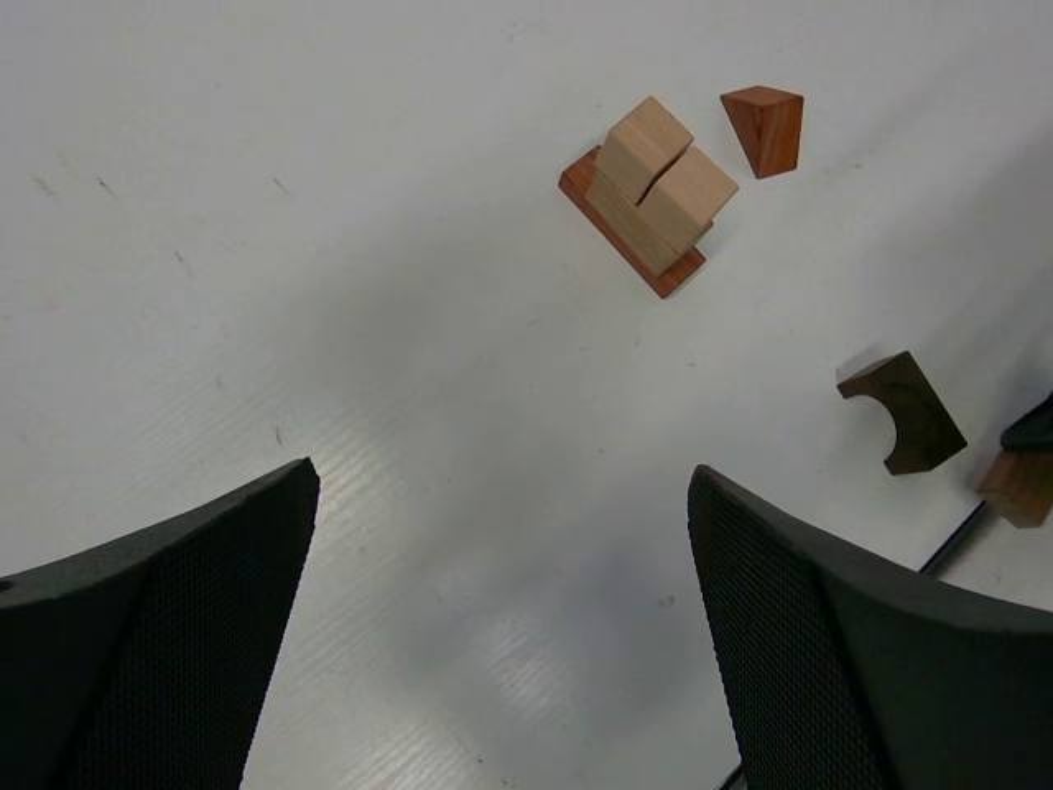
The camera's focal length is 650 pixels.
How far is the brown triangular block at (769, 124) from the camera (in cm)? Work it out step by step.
True size ~ 5.3 cm
Edge pixels: (759, 87), (782, 172)
Size in the image = sqrt((782 - 759)**2 + (172 - 87)**2) = 88 px
Distance = focal length * true size / size in the image = 650 * 5.3 / 88 = 39.1 cm
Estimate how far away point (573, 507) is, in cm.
33.2
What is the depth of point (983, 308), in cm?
39.2
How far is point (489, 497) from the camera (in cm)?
32.6
